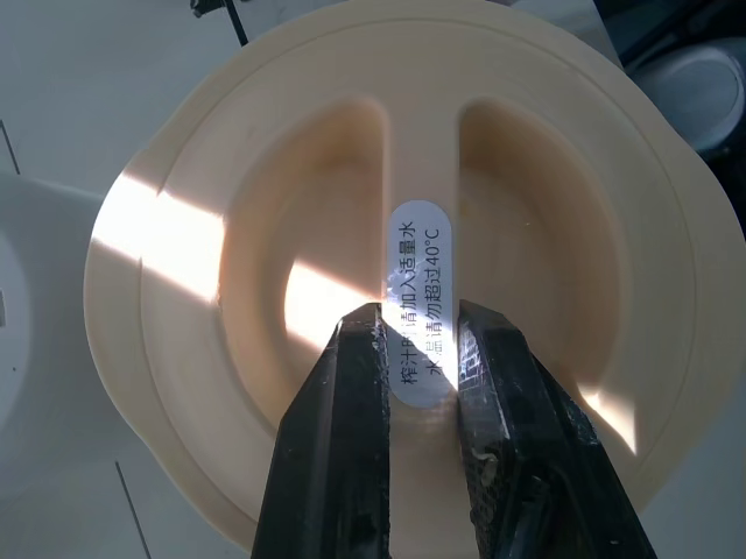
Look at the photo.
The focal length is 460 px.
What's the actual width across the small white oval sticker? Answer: The width across the small white oval sticker works out to 0.013 m.
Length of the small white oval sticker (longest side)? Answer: The length of the small white oval sticker is about 0.042 m.
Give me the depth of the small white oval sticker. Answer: Seen from the camera, the small white oval sticker lies at a depth of 0.091 m.
